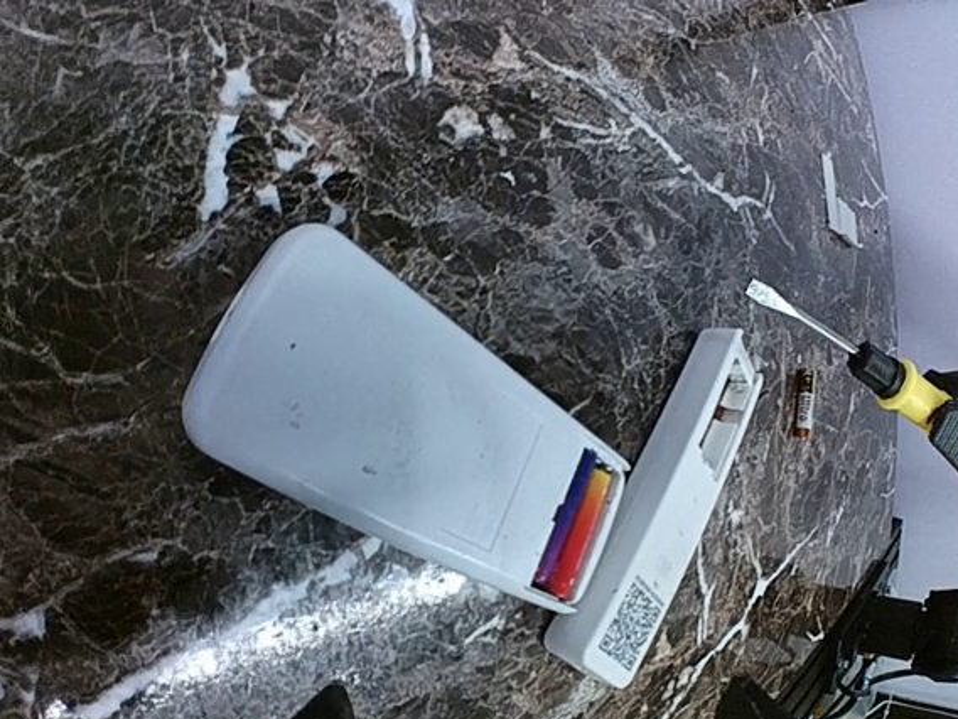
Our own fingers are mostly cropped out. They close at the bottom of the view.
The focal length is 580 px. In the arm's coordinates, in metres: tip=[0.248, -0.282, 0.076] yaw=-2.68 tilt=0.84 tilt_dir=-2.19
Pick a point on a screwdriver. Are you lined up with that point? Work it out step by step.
Screwdriver: at (904, 392)
Spot straight below the gripper: (359, 609)
Error right in the image ≈ 0.150 m
Error up in the image ≈ 0.052 m
Image right, in the arm's axes = (cos(yaw), sin(yaw)) = (cos(-2.68), sin(-2.68)) = (-0.895, -0.445)
Image up, in the arm's axes = (-sin(yaw), cos(yaw)) = (0.445, -0.895)
Move = error right · image right + error up · image up = 0.150 · (-0.895, -0.445) + 0.052 · (0.445, -0.895) = (-0.111, -0.113) m
Target = tip + move = (0.248, -0.282) + (-0.111, -0.113) = (0.137, -0.395) m
Length of the move = √((-0.111)² + (-0.113)²) = 0.158 m
Lined up (within 0.02 m)? 0.158 ≥ 0.02, so no
